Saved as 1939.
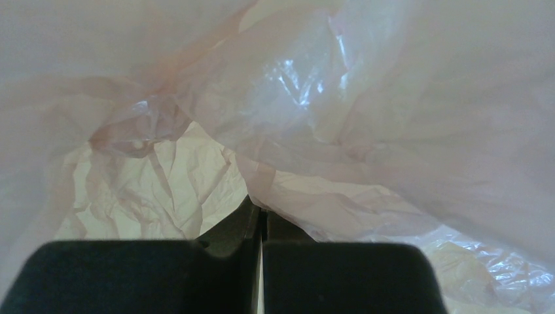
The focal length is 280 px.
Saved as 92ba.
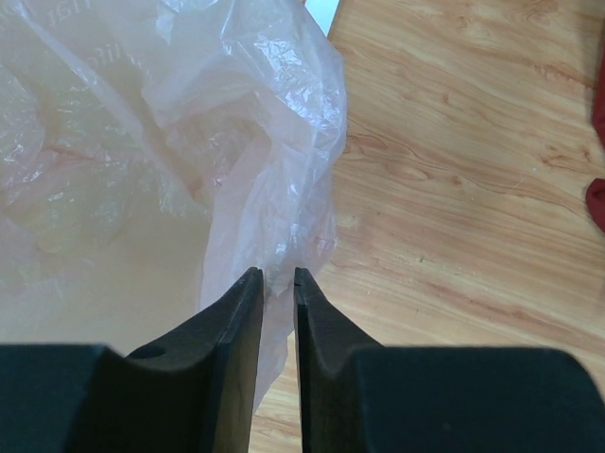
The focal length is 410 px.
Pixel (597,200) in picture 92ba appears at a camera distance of 41 cm.
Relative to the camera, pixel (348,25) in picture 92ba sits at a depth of 40 cm.
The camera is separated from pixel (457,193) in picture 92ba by 42 cm.
